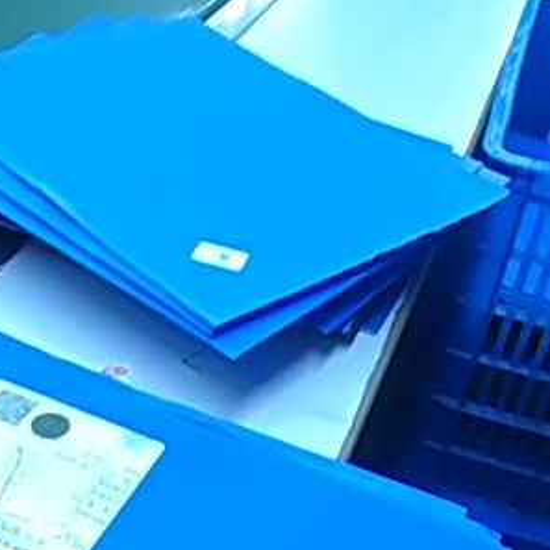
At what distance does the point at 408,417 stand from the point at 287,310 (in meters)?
0.488

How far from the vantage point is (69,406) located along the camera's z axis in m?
0.550

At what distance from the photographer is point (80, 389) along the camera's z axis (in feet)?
1.864

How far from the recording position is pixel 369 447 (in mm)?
1081

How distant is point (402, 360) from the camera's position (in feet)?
3.416

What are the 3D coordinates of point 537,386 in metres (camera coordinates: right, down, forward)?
(0.248, 0.105, 1.009)

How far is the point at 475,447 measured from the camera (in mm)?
1073

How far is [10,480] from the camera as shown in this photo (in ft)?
1.643

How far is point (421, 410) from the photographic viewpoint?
1.063 metres

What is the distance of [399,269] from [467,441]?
1.419 ft

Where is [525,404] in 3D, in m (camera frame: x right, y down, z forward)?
(0.241, 0.125, 1.032)

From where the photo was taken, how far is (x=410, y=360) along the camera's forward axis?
3.403 feet

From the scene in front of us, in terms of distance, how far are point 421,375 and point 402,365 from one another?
2.0 cm

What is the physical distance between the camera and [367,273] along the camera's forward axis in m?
0.651

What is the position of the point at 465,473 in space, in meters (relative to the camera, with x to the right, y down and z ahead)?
(0.197, 0.205, 1.100)
